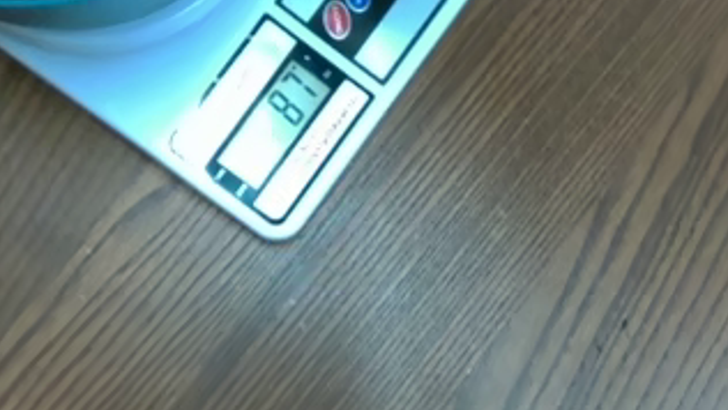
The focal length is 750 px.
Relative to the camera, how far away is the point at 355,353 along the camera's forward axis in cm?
31.1

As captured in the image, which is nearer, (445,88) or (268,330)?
(268,330)

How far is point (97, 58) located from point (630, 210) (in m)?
0.232

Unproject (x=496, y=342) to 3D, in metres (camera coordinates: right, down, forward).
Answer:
(0.056, 0.059, 0.317)

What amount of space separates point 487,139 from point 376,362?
10.8 cm

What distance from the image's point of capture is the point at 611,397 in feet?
1.041

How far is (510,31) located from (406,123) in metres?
0.063

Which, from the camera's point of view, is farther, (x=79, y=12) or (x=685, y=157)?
(x=685, y=157)

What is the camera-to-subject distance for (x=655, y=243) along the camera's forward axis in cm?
33.0

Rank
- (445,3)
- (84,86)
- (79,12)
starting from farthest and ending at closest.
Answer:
1. (445,3)
2. (84,86)
3. (79,12)

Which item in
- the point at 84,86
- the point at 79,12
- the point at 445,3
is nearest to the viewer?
the point at 79,12

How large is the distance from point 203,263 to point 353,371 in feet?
0.254

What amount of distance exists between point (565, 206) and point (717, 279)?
75 mm

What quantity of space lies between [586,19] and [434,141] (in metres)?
0.090

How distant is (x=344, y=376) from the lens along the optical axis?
309 millimetres

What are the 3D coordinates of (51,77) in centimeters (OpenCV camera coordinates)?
(-12.3, -5.0, 29.7)

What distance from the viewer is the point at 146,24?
0.282 meters

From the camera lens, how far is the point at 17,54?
0.297 meters

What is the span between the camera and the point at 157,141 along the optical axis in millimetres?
298

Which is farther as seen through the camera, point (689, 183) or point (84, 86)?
point (689, 183)

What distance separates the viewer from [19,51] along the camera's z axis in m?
0.297

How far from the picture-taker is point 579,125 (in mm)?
336

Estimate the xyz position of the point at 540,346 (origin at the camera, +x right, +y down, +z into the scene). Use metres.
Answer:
(0.075, 0.061, 0.318)
